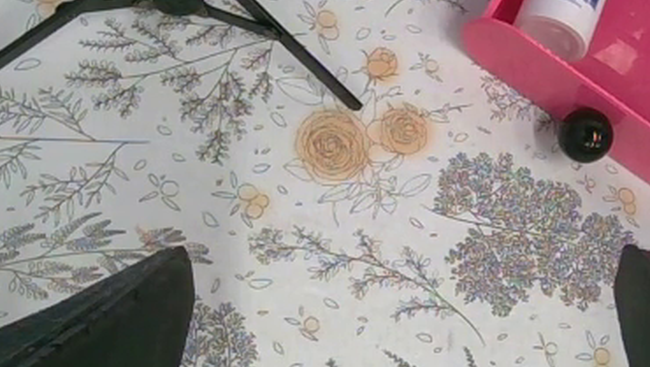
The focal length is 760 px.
Next, the distance between the point at x=281, y=216 and the point at x=71, y=69. Report lengths in cm.
12.3 cm
What's the distance from my viewpoint to the point at x=281, y=216 in cm?
38.3 cm
Give me the range from the camera to the point at x=310, y=313. Report lengths in cm.
37.4 cm
distance from camera to the point at x=71, y=69 in cm?
37.8 cm
Could you estimate how much farther the point at x=584, y=334 is from the camera than the point at x=101, y=362 in cm?
29.4 cm
Work out how far the point at x=101, y=362 is from the point at x=72, y=332. Report lengths in cm.
1.1 cm
Where along the depth axis is the point at x=72, y=332, counting from the camera in cm?
10.2 cm
